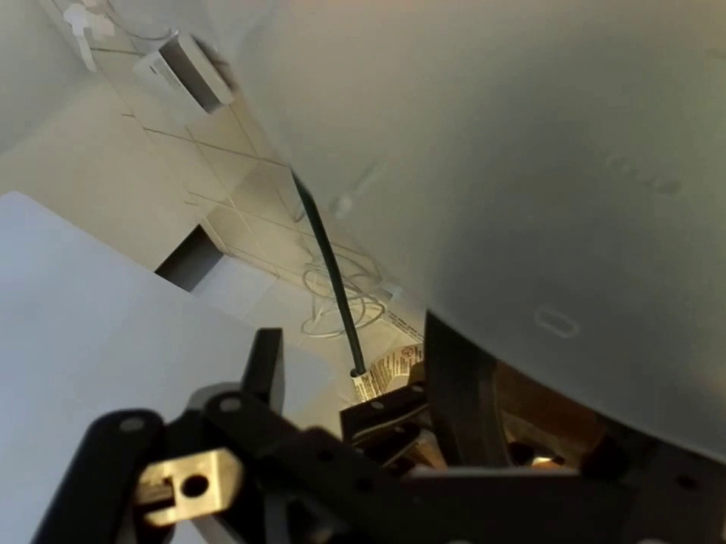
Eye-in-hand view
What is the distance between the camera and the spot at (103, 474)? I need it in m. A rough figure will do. 0.09 m.
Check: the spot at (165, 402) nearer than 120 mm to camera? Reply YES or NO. NO.
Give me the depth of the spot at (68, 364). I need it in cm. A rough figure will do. 32 cm.
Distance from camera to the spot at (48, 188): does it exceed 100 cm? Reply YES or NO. NO.
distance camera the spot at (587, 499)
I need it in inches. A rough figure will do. 4 in.
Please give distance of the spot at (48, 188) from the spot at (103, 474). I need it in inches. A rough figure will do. 27 in.
